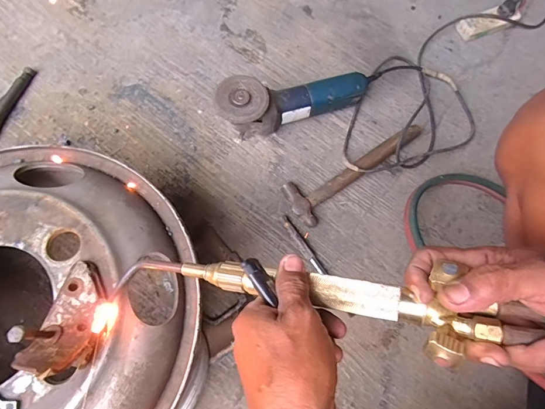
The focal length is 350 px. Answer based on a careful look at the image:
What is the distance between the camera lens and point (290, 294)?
0.846 feet

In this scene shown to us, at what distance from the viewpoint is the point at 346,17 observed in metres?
0.776

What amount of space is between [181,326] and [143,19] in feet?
2.244

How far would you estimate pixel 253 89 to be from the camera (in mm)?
601

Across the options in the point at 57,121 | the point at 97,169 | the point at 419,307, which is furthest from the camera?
the point at 57,121

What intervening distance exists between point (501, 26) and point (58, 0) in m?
0.983

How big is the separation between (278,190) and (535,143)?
0.411m

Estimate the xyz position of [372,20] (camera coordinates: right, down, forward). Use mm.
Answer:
(222, -408, 775)

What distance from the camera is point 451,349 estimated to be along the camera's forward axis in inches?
8.93

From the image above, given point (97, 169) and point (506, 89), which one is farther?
point (506, 89)

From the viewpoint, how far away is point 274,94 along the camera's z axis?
631mm

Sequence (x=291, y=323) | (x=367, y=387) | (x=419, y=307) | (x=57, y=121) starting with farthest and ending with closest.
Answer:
(x=57, y=121)
(x=367, y=387)
(x=419, y=307)
(x=291, y=323)

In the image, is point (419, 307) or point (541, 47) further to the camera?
point (541, 47)

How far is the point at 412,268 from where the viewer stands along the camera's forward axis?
26.2 cm

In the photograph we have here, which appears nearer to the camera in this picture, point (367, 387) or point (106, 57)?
point (367, 387)

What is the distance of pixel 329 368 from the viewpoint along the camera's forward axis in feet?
0.711

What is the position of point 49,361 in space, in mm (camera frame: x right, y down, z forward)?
(-198, 140, 320)

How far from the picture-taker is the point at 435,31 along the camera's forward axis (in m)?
0.766

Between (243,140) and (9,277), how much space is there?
45.9 centimetres

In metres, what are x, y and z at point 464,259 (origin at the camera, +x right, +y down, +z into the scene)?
(0.144, 0.041, 0.258)

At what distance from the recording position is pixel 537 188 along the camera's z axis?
0.293 meters

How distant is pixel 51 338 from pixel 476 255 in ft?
1.257

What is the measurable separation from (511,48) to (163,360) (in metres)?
0.913
